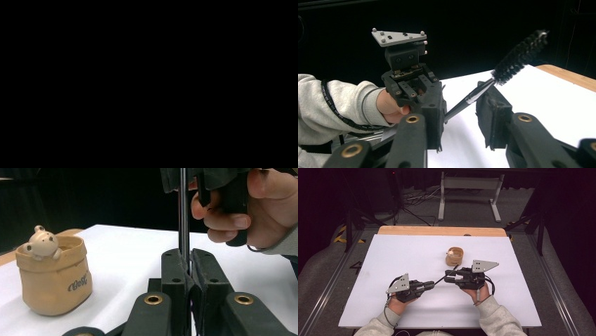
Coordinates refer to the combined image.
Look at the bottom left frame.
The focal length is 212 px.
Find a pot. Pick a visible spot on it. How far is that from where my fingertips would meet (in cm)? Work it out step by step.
Where the fingertips would meet: at (190, 288), depth ~ 11.2 cm
Pot: at (54, 276), depth ~ 23.5 cm
Forward = object depth - fingertip depth = 23.5 - 11.2 = 12.3 cm
Right of the fingertips ~ -14.0 cm
Down from the fingertips ~ -0.6 cm
Straight-line distance = sqrt(forward**2 + right**2 + down**2) = sqrt(12.3**2 + (-14.0)**2 + (-0.6)**2) = 18.6 cm
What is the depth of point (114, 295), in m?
0.30
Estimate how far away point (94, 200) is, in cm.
104.4
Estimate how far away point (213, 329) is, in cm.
8.9
